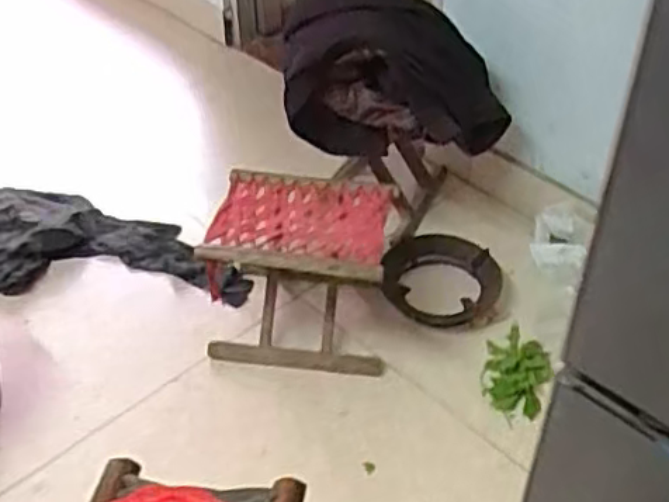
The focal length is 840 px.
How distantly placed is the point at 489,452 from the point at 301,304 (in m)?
0.501

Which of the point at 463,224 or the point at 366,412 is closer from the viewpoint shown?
the point at 366,412

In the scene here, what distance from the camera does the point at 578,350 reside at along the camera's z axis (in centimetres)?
43.3

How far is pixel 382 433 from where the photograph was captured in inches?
60.88

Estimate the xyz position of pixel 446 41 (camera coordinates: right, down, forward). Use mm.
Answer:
(213, -399, 1577)

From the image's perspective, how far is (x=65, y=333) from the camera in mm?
1732

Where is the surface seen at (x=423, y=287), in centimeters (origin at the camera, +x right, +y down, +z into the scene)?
(19.0, 7.7, 178.4)

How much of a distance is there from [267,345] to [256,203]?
0.294 m

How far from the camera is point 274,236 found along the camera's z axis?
61.43 inches

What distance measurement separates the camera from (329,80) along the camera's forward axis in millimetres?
1658

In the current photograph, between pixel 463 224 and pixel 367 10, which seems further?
pixel 463 224

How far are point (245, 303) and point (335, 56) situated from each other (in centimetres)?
54.9

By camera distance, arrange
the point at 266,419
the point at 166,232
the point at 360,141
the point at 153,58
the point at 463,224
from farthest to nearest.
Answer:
the point at 153,58, the point at 463,224, the point at 166,232, the point at 360,141, the point at 266,419

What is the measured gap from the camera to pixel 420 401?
5.200 ft

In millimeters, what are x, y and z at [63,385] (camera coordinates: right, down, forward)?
(-520, 258, 1679)

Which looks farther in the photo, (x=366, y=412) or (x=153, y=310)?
(x=153, y=310)

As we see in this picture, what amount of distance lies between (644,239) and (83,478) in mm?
1280

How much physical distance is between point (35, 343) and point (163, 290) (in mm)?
269

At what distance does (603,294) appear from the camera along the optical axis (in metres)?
0.412

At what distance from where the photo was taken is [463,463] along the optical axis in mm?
1484

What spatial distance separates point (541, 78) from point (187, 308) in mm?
936

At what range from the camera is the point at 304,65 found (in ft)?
5.484

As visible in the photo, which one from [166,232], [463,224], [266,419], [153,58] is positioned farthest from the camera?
[153,58]
